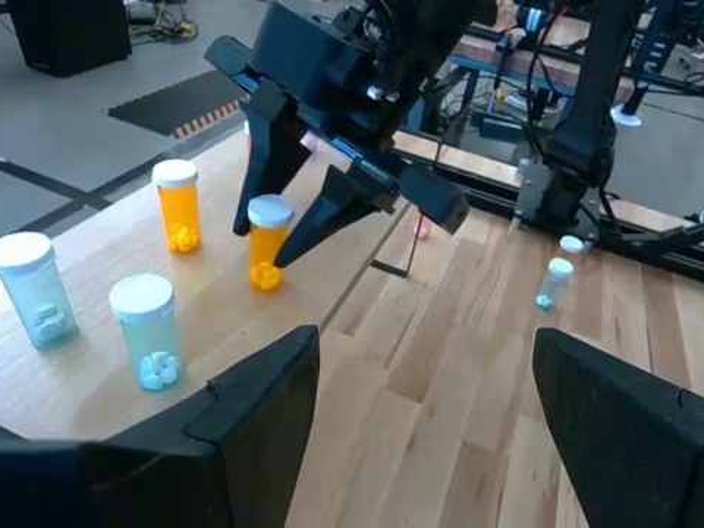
Carrying the white cap at pixel 19,254 to the orange bottle at pixel 176,170 means a horizontal move to the right in the frame.
For the white cap at pixel 19,254 versus the orange bottle at pixel 176,170 in the camera frame, the vertical direction is down.
